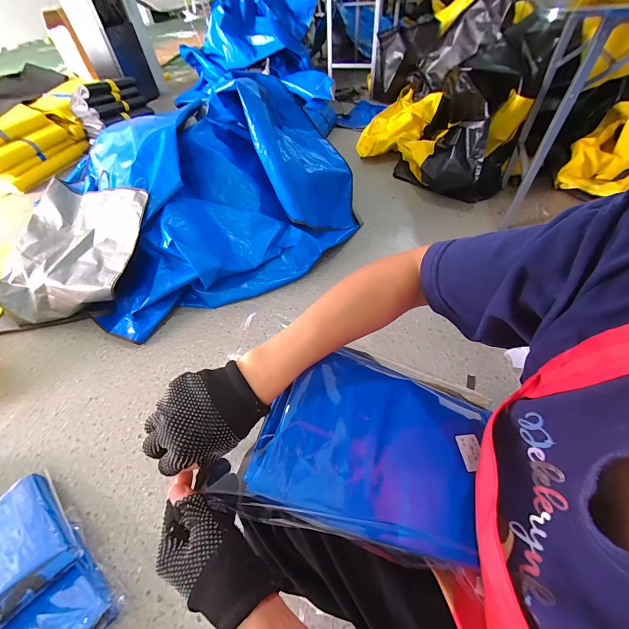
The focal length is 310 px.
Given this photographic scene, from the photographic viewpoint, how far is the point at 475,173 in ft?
4.422

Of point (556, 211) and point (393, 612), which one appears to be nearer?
point (393, 612)

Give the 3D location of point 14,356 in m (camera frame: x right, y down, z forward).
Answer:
(-1.093, 0.153, 1.121)

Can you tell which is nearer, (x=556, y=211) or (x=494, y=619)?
(x=494, y=619)

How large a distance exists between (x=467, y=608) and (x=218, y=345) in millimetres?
921

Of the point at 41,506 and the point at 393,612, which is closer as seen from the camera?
the point at 393,612

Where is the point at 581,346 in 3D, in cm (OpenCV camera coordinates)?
(19.1, 2.3, 22.0)

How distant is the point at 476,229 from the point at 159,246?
4.595 feet

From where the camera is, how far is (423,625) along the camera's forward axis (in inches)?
12.59

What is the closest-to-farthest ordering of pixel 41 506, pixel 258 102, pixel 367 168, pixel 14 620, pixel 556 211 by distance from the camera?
pixel 14 620, pixel 41 506, pixel 258 102, pixel 556 211, pixel 367 168

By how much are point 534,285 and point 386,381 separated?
0.629ft

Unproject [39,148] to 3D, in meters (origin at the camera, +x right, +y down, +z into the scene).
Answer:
(-1.761, -1.063, 1.968)

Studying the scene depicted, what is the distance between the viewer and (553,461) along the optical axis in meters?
0.228

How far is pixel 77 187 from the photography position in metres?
1.481

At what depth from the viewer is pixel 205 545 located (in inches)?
9.47

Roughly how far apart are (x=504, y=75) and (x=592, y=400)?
1560mm

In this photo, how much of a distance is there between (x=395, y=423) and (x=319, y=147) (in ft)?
4.660

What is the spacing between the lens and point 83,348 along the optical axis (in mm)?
1108

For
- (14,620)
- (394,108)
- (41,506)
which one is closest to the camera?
(14,620)

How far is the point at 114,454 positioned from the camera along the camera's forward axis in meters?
0.857

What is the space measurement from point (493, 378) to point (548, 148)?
3.064ft

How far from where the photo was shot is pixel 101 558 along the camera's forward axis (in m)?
0.706

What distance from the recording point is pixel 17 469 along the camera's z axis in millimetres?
840
